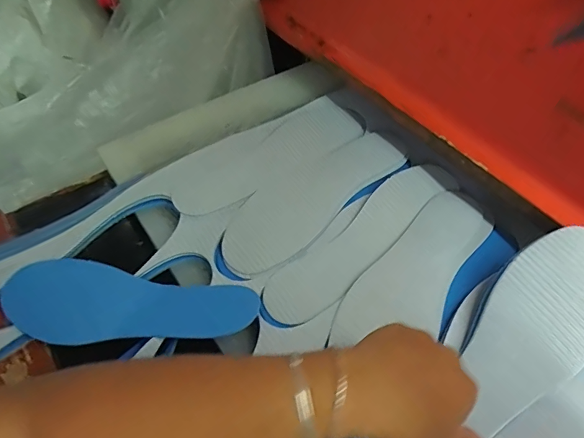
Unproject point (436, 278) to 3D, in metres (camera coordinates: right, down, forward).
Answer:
(0.150, 0.062, 0.441)

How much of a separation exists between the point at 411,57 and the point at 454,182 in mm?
156

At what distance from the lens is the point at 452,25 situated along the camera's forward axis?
422mm

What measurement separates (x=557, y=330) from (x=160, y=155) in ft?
1.79

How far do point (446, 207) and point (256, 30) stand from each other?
394mm

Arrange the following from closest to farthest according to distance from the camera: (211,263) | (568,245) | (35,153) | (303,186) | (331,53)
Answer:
1. (568,245)
2. (211,263)
3. (303,186)
4. (331,53)
5. (35,153)

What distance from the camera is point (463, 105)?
0.44 metres

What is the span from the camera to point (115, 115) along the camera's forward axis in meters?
0.62

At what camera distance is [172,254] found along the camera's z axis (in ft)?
1.57

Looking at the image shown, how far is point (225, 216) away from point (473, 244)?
280 millimetres

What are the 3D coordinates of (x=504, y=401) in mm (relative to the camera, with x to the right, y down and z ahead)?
(183, 157, 362)

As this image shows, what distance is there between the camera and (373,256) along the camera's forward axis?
45.8 cm

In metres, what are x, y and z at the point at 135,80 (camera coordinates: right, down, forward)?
(-0.211, -0.188, 0.608)

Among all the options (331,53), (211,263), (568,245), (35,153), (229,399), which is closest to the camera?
(229,399)

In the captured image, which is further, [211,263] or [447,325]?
[211,263]

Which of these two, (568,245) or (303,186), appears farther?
(303,186)

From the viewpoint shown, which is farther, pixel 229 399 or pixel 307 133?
pixel 307 133

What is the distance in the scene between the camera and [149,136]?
625 millimetres

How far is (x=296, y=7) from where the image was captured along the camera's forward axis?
1.992 feet

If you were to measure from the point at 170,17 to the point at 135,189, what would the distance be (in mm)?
284

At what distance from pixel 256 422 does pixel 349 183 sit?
319 mm

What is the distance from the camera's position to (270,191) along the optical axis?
52.3cm

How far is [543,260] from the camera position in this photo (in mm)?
384
